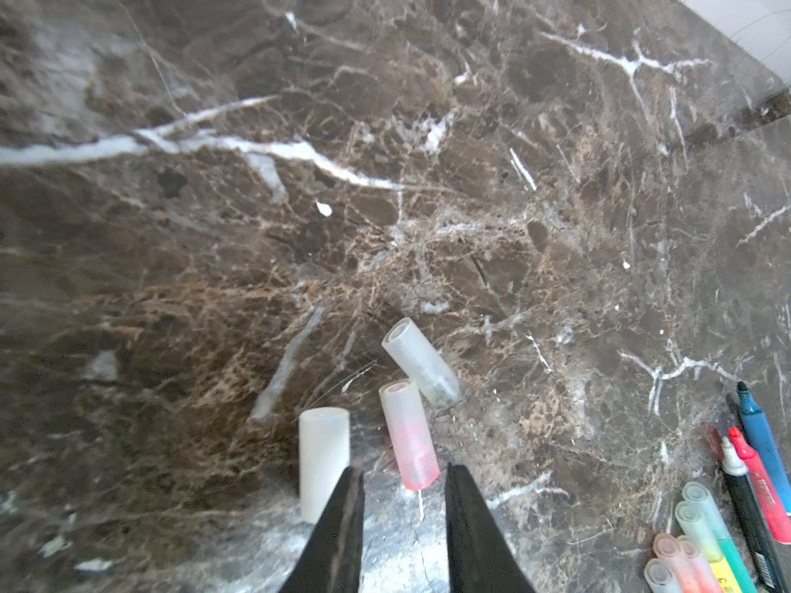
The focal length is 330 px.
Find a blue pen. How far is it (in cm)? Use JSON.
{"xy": [760, 435], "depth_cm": 27.6}
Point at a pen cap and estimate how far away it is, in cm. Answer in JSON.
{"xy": [690, 520], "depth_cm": 21.7}
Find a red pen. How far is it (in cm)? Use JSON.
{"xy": [779, 524], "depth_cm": 27.5}
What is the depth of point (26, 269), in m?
0.09
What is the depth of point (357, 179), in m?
0.14
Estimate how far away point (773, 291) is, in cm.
35.5
